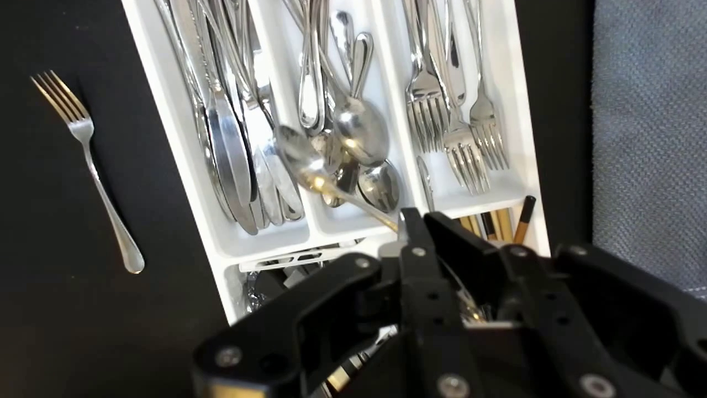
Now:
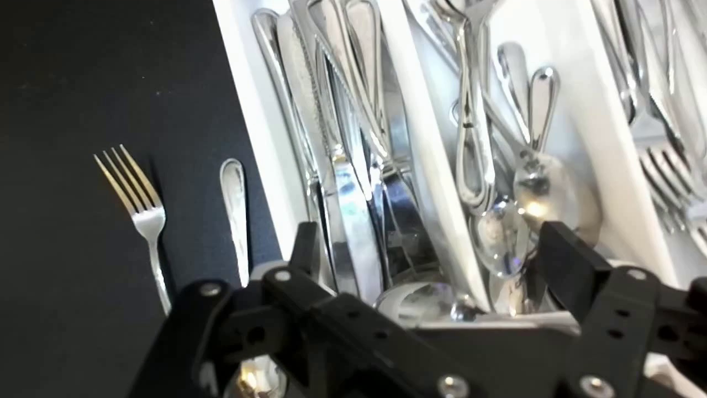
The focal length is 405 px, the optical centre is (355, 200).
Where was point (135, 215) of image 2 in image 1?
[70, 124]
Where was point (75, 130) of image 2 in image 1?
[12, 53]
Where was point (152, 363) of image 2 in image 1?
on the gripper
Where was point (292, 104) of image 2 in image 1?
[181, 42]
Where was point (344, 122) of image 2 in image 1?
[221, 62]
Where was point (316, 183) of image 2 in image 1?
[202, 108]
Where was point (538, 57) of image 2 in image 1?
[361, 23]
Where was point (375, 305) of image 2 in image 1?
[245, 194]
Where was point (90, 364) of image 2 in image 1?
[48, 230]
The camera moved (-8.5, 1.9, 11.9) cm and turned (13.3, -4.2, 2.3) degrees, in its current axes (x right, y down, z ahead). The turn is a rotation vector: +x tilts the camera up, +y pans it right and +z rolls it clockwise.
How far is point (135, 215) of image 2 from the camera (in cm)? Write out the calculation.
In image 1: (70, 124)
Lens distortion: small
With the camera's turn undone = (70, 124) rotated by (-13.3, 4.2, -2.3) degrees = (115, 230)
Parallax in x = 115 - 135 = -20 px
Pixels from centre = 115 - 355 = -240 px
Depth = (focal length · move right - pixels from centre · move ahead) / parallax = (405 · (-8.5) - (-240) · 11.9) / (-20) = (-3442.5 - (-2856)) / (-20) = -586.5 / (-20) = 29.3 cm
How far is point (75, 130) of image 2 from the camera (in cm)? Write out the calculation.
In image 1: (12, 53)
Lens distortion: small
With the camera's turn undone = (12, 53) rotated by (-13.3, 4.2, -2.3) degrees = (72, 169)
Parallax in y = 169 - 130 = 39 px
Pixels from centre = 169 - 200 = -31 px
Depth = (focal length · move down - pixels from centre · move ahead) / parallax = (405 · 1.9 - (-31) · 11.9) / 39 = (769.5 - (-368.9)) / 39 = 1138.4 / 39 = 29.2 cm
